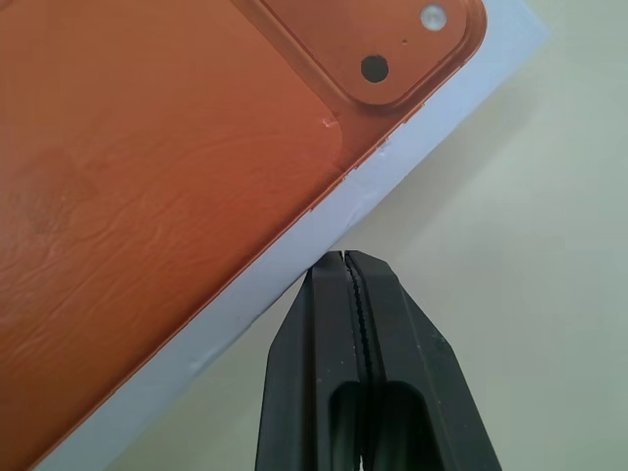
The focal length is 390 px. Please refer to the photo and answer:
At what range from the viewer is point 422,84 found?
0.319 feet

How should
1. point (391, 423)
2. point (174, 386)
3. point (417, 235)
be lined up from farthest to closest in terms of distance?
point (417, 235)
point (174, 386)
point (391, 423)

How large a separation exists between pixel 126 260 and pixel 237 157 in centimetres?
3.7

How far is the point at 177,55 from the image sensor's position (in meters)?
0.098

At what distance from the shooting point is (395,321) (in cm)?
6.8

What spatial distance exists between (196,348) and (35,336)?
4.0cm

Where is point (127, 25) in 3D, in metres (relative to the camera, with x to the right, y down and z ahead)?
(-0.046, -0.053, 0.097)

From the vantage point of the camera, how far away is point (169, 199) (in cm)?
9.5

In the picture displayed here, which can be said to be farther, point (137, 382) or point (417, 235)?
point (417, 235)

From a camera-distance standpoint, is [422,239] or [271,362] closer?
[271,362]

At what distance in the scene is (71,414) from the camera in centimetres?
9.1

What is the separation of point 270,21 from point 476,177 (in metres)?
0.084

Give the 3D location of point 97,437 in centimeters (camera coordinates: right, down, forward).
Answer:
(-4.5, 4.3, 8.1)

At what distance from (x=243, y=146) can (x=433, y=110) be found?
4.6cm

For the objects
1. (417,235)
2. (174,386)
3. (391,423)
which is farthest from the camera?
(417,235)

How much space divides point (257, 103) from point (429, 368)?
7.3cm

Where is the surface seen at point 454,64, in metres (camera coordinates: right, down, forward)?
(0.035, -0.042, 0.093)

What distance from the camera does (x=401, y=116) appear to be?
0.322ft

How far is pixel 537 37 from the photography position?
3.78 inches

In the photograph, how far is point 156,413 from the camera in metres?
0.084

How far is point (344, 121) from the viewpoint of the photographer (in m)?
0.100

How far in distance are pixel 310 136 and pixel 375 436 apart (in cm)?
6.9

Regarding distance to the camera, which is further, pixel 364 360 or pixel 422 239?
pixel 422 239
